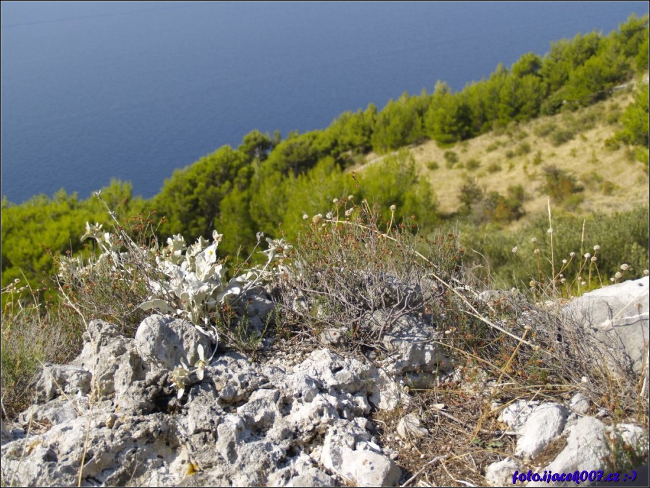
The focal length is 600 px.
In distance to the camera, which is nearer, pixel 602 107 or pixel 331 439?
pixel 331 439

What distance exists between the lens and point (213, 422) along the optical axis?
235cm

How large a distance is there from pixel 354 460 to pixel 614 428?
96cm

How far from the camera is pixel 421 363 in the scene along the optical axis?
111 inches

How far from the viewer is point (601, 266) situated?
365 inches

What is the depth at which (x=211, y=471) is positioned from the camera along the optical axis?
2.22m

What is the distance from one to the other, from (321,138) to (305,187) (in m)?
15.9

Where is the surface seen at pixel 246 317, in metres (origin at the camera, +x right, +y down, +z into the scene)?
(-0.40, 0.38, 3.05)

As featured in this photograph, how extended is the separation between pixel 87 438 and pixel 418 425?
4.31ft

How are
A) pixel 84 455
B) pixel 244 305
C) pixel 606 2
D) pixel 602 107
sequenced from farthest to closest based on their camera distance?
1. pixel 606 2
2. pixel 602 107
3. pixel 244 305
4. pixel 84 455

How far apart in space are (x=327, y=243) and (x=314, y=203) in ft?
34.7

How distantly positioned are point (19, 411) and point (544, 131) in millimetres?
27318

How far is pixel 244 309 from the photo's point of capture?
3072 millimetres

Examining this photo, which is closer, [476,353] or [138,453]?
[138,453]

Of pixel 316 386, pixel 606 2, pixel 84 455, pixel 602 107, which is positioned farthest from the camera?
pixel 606 2

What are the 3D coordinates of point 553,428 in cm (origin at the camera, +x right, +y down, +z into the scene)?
(89, 72, 233)

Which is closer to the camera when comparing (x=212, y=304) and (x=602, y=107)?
(x=212, y=304)

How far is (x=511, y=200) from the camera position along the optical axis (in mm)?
20922

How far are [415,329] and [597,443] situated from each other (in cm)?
96

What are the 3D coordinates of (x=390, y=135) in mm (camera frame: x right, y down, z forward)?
(3304, -5507, 30344)

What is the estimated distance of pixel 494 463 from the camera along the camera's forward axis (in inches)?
90.0

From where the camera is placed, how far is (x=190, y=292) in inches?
111

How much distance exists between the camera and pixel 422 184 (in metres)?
20.0
